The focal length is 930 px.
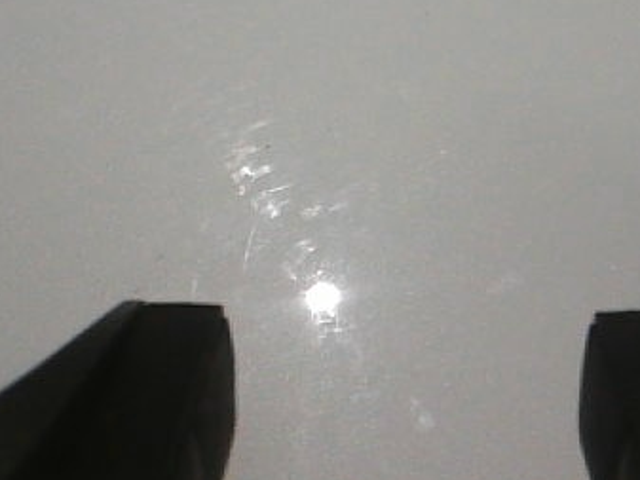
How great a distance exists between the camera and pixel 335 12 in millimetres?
484

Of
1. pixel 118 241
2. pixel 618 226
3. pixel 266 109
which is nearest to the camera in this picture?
pixel 618 226

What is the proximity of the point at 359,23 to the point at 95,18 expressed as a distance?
0.141 metres

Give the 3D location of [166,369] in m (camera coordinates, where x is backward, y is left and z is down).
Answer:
(-0.103, 0.016, 0.014)

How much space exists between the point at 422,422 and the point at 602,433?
259 mm

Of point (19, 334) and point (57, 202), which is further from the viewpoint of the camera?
point (57, 202)

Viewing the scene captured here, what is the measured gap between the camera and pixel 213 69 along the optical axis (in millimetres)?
471

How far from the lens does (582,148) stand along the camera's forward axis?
41.5 cm

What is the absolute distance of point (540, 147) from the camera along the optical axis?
0.418 m

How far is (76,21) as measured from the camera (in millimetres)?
502

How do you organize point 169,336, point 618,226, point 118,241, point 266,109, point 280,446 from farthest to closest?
point 266,109
point 118,241
point 618,226
point 280,446
point 169,336

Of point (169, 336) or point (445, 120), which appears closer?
point (169, 336)

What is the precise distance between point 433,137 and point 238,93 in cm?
10.1

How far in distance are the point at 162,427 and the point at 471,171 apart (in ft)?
1.102

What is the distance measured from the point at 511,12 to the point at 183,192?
19.1 centimetres

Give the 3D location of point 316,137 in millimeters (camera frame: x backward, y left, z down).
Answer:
(-439, 2, -48)

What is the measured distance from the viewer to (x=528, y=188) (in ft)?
1.335

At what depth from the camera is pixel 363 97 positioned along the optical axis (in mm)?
448

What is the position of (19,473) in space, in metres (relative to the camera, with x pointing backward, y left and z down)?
(-0.083, 0.025, 0.019)

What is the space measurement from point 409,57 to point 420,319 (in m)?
0.147

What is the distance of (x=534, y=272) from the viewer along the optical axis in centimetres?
38.4

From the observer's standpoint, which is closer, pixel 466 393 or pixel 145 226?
pixel 466 393

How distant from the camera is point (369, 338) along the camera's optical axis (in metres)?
0.378
